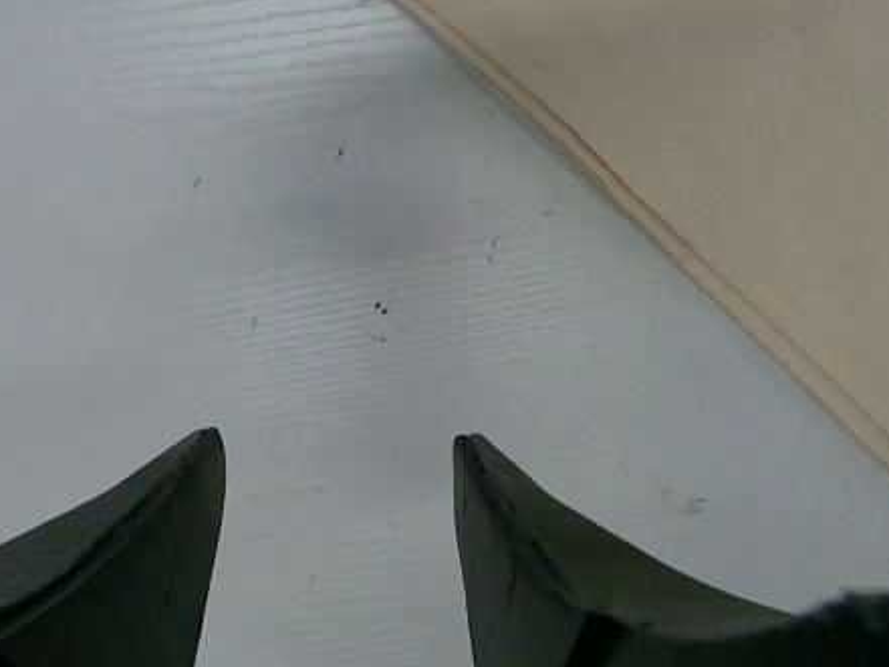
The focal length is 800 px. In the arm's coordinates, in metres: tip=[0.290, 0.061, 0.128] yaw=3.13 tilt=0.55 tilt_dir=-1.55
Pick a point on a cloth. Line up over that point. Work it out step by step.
Cloth: pixel (775, 67)
Where the gripper would land: (363, 292)
Gap right in the image ≈ 0.120 m
Gap up in the image ≈ 0.070 m
Image right, in the arm's axes = (cos(yaw), sin(yaw)) = (cos(3.13), sin(3.13)) = (-1.000, 0.012)
Image up, in the arm's axes = (-sin(yaw), cos(yaw)) = (-0.012, -1.000)
Move = gap right × image right + gap up × image up = 0.120 × (-1.000, 0.012) + 0.070 × (-0.012, -1.000) = (-0.121, -0.069) m
Target = tip + move = (0.290, 0.061) + (-0.121, -0.069) = (0.169, -0.008) m
Distance to move = √((-0.121)² + (-0.069)²) = 0.139 m
Already lined up (within 0.02 m)? 0.139 ≥ 0.02, so no
